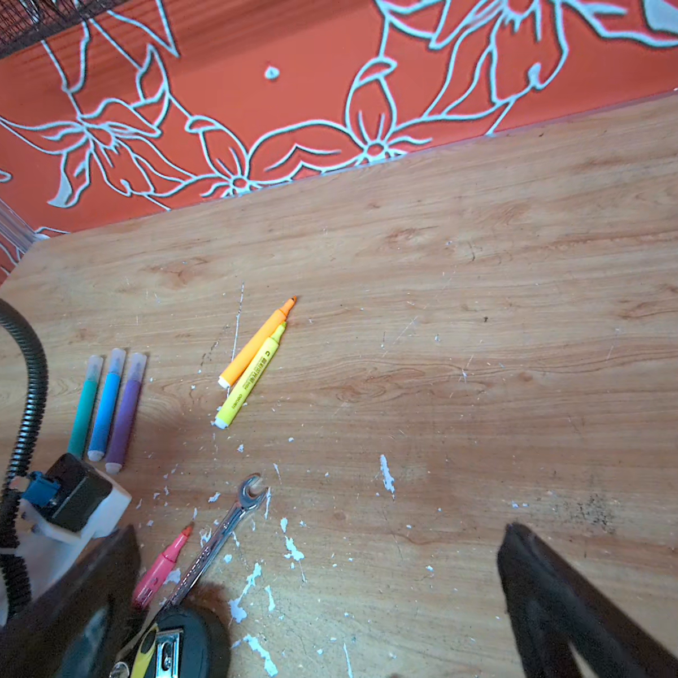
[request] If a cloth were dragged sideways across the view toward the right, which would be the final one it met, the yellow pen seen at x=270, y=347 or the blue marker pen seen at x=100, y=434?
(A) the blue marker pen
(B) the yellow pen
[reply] (B)
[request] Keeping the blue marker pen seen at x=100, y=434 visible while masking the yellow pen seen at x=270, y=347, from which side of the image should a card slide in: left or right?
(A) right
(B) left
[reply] (A)
